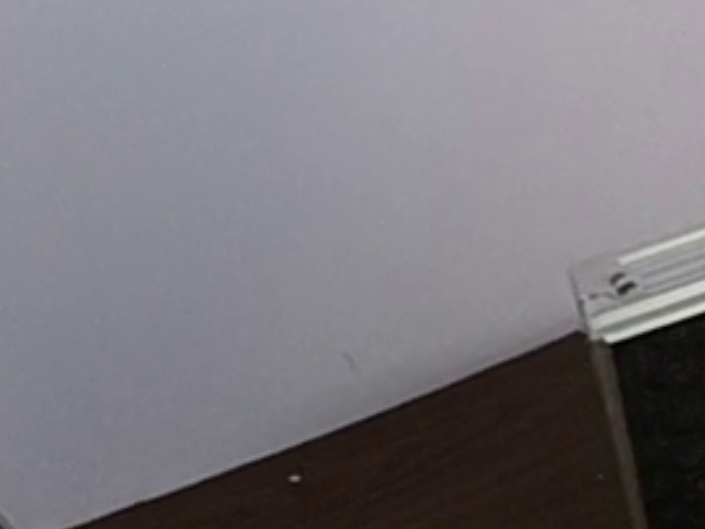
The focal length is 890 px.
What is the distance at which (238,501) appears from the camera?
58.9 centimetres

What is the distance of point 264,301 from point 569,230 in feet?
0.681

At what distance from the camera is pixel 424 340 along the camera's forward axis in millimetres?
604

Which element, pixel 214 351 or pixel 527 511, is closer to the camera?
pixel 527 511

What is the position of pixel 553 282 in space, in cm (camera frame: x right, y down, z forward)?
(13.8, 1.3, 59.8)

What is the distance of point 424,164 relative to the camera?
54.1cm

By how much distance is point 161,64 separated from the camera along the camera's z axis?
0.486 metres

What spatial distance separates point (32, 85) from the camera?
479 millimetres

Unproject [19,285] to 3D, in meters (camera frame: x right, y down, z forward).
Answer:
(-0.212, 0.014, 0.538)

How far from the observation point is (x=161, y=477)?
62.7cm

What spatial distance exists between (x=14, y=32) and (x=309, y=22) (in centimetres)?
16.8

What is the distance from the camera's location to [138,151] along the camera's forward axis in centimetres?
50.9

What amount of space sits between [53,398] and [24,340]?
0.162ft

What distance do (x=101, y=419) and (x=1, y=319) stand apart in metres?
0.102

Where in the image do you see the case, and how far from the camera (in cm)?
[651,459], 29.1 cm

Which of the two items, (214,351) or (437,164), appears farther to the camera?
(214,351)

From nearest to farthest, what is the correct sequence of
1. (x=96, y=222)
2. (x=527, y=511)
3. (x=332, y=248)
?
(x=527, y=511), (x=96, y=222), (x=332, y=248)

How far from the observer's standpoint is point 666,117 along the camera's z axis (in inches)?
21.68
